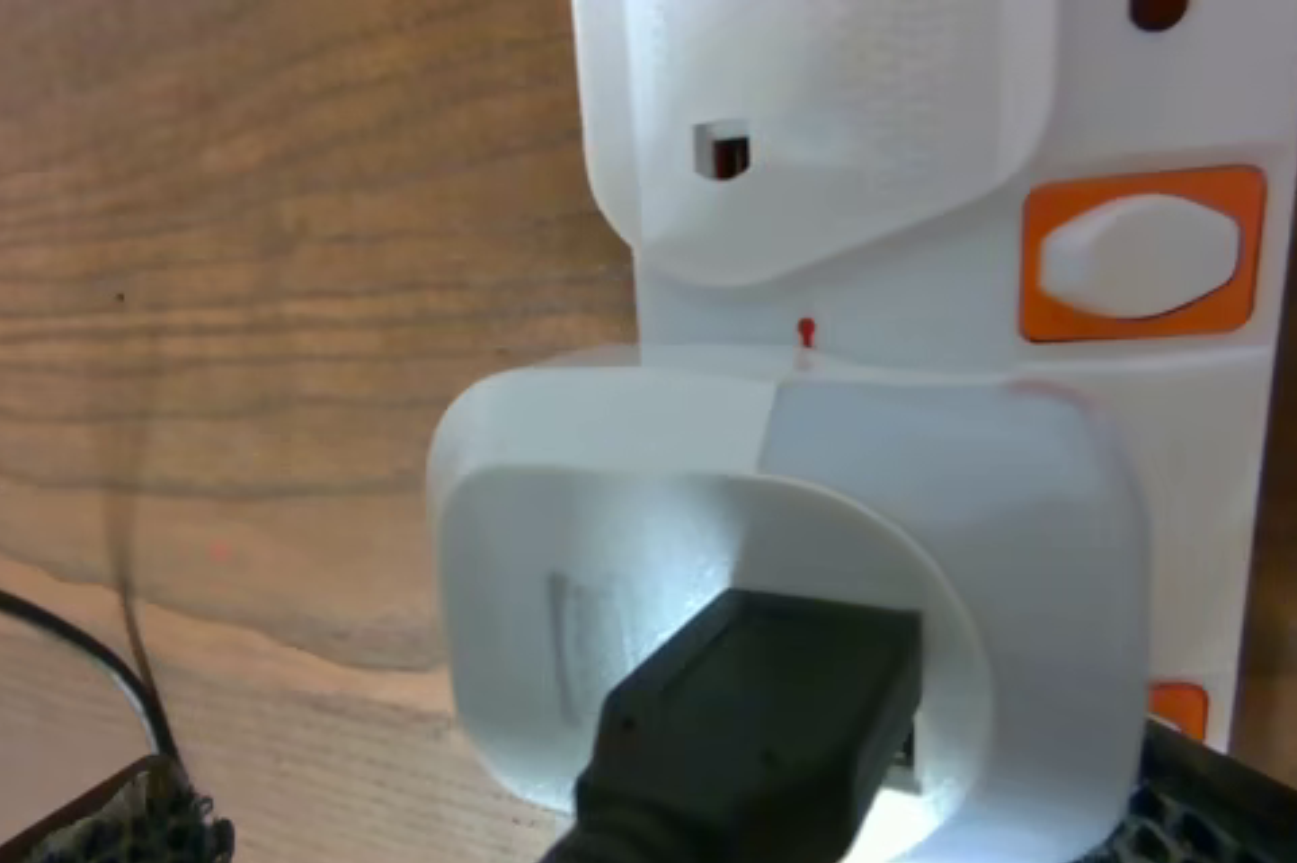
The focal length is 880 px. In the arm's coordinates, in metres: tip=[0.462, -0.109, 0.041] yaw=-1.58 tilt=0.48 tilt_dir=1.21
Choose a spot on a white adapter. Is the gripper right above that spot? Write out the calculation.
White adapter: pixel (942, 198)
Going straight down, the gripper lands at: (588, 802)
Gap right in the picture ~ 0.027 m
Gap up in the picture ~ 0.063 m
Picture right, in the arm's axes = (cos(yaw), sin(yaw)) = (cos(-1.58), sin(-1.58)) = (-0.009, -1.000)
Picture up, in the arm's axes = (-sin(yaw), cos(yaw)) = (1.000, -0.009)
Move = gap right * picture right + gap up * picture up = 0.027 * (-0.009, -1.000) + 0.063 * (1.000, -0.009) = (0.063, -0.028) m
Goal = tip + move = (0.462, -0.109) + (0.063, -0.028) = (0.525, -0.137) m
Distance to move = sqrt(0.063**2 + (-0.028)**2) = 0.069 m
Lined up (within 0.02 m)? 0.069 >= 0.02, so no
